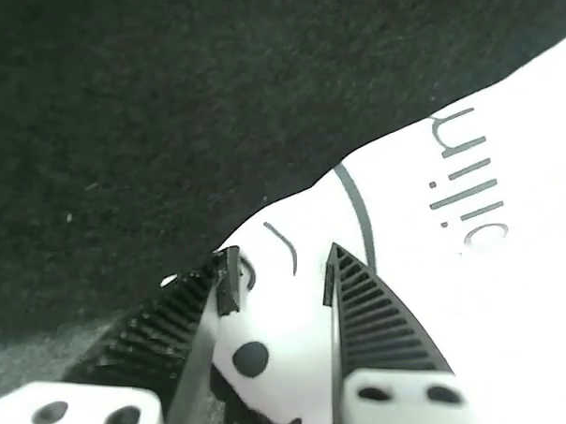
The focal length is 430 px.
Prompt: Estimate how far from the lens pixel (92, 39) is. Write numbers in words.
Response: eleven centimetres

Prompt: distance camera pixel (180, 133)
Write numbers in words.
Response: twelve centimetres

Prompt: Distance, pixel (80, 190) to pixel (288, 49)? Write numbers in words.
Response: seven centimetres

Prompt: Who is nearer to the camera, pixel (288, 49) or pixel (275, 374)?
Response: pixel (288, 49)

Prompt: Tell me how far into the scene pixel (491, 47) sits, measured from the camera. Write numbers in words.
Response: twelve centimetres

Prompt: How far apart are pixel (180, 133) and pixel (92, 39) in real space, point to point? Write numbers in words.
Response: three centimetres

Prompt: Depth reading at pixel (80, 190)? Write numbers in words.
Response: twelve centimetres

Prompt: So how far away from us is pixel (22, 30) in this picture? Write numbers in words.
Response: eleven centimetres

